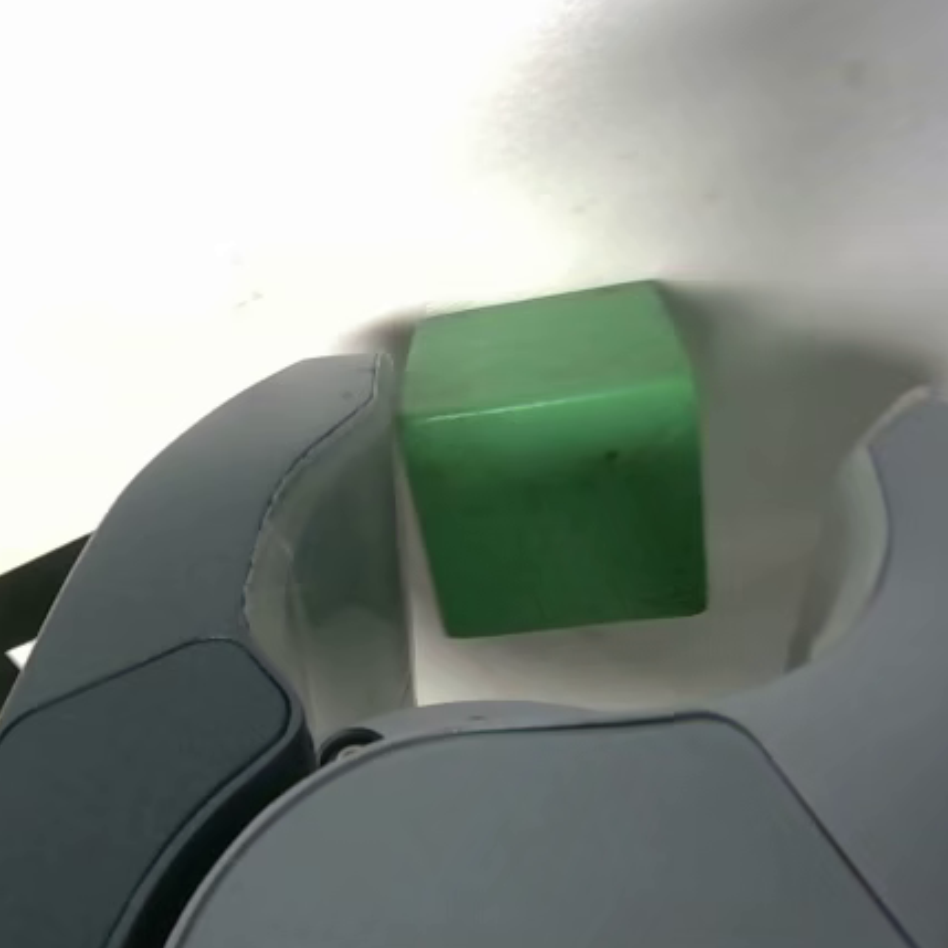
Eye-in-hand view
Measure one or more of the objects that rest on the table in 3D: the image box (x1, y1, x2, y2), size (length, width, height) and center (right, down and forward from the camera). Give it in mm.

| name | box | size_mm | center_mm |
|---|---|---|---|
| green cube | [400, 283, 707, 636] | [38, 36, 45] | [12, -5, 138] |

